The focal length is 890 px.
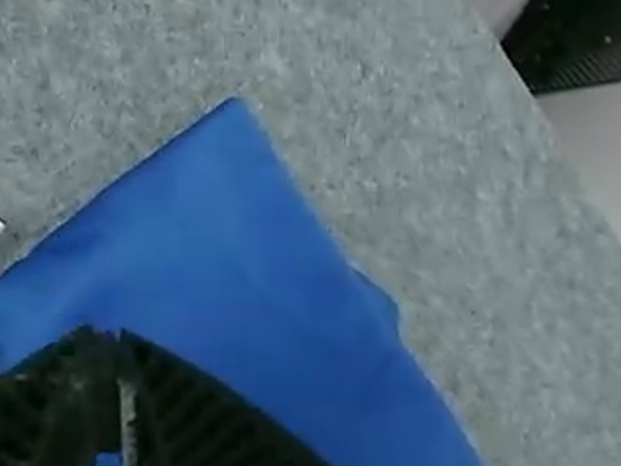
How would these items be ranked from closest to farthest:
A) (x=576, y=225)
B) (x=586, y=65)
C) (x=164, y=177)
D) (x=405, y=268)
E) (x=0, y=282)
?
(x=0, y=282)
(x=164, y=177)
(x=405, y=268)
(x=576, y=225)
(x=586, y=65)

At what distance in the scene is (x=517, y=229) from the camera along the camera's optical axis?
1.493 ft

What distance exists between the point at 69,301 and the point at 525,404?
25.3 cm

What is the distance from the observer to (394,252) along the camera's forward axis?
410 millimetres

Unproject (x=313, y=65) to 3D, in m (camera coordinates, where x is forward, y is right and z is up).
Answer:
(0.388, 0.001, 0.072)

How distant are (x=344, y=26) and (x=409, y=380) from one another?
6.13 inches

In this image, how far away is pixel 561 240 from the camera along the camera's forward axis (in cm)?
47.2

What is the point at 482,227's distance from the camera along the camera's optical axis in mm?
441

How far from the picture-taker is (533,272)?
46.1 cm

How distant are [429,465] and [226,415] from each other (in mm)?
244

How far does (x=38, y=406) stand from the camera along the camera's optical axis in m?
0.11

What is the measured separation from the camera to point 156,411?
11.7 cm

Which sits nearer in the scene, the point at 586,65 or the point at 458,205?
the point at 458,205

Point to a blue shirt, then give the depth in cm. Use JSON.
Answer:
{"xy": [283, 307], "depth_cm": 33.5}

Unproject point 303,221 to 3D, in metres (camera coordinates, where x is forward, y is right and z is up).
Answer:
(0.346, -0.003, 0.005)

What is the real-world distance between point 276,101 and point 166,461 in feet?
0.92

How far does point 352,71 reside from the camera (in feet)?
1.31

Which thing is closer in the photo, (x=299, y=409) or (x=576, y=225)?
(x=299, y=409)
